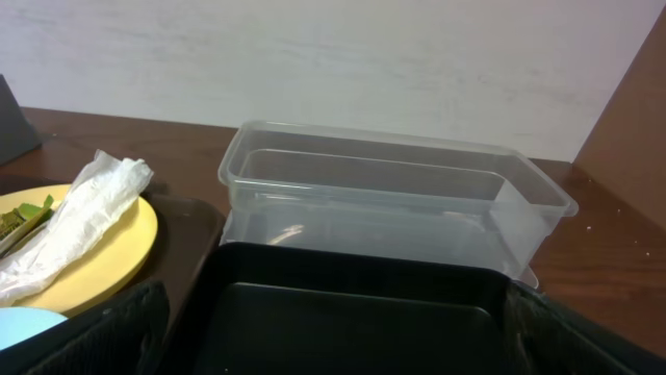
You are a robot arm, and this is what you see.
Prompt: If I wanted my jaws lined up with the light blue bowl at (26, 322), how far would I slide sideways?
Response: Left 18.6 cm.

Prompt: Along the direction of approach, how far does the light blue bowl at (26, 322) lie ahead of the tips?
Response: 7.8 cm.

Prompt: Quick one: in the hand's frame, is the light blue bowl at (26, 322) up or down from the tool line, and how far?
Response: Down 9.0 cm.

